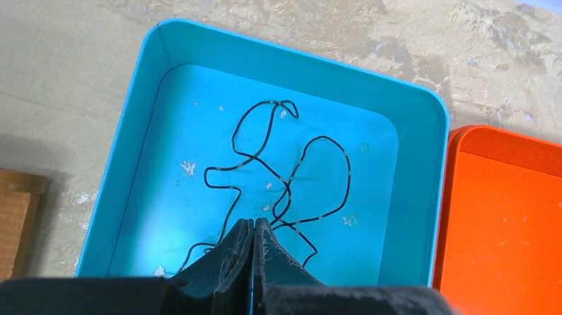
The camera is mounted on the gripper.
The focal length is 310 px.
lateral move to align with the rectangular orange plastic tray located at <501, 257>: Right 19.2 cm.
fingertip-to-blue tray located at <209, 70> lateral offset: Left 3.6 cm.
